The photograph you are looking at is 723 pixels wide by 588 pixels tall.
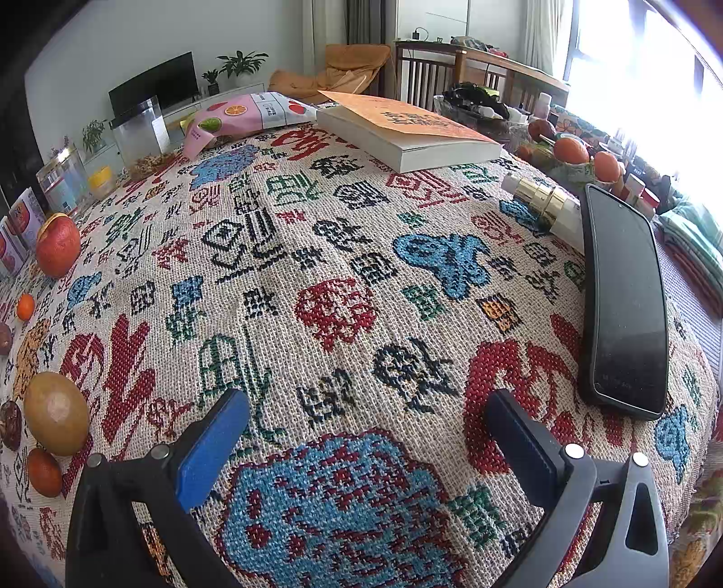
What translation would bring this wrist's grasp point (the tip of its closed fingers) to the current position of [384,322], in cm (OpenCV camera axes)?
(0.8, -3.1, 0.5)

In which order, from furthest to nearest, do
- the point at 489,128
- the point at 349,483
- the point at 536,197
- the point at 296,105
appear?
the point at 489,128, the point at 296,105, the point at 536,197, the point at 349,483

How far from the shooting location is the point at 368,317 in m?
0.14

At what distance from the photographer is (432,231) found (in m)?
0.17

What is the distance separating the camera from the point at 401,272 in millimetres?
154

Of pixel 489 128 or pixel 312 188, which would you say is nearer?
pixel 312 188

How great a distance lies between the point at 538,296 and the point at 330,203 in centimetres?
15.4

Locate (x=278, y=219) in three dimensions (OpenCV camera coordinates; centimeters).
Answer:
(-6.0, -6.3, 17.8)

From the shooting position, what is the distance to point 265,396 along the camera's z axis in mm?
111

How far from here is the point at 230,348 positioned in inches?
4.92

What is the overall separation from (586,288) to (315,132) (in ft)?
1.12

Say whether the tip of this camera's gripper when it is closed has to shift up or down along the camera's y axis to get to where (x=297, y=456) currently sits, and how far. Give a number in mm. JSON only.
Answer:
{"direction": "down", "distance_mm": 20}

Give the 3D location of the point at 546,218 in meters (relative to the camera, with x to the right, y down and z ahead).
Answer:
(0.139, -0.071, 0.173)

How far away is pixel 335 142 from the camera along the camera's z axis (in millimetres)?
273

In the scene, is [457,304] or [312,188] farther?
[312,188]

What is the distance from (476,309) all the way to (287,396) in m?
0.10

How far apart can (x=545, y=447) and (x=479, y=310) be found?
0.08 m

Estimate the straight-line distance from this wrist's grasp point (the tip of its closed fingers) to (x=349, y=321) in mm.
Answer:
33

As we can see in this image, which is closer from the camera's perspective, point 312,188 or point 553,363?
point 553,363

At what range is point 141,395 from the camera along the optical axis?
0.349ft

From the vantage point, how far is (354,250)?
0.538ft

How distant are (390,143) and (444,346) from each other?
18.8cm

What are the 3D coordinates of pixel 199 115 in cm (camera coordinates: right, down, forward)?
(-23.9, -28.2, 27.2)

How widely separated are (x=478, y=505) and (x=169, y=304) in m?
0.19

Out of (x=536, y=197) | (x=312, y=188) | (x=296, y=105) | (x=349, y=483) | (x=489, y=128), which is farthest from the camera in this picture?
(x=489, y=128)

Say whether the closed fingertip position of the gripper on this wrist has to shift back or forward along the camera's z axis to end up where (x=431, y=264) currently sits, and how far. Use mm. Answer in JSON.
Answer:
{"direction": "forward", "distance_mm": 28}

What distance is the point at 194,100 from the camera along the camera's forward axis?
1615 millimetres
